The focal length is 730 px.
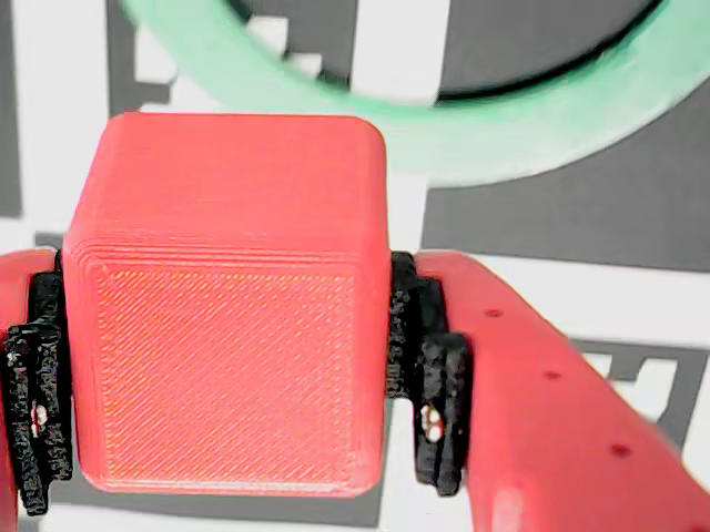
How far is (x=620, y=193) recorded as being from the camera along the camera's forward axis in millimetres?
113

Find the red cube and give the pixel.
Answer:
(227, 311)

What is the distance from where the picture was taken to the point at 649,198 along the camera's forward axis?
0.113m

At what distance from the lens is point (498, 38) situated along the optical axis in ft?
0.342

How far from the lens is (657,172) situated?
111mm

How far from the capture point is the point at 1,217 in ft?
0.388
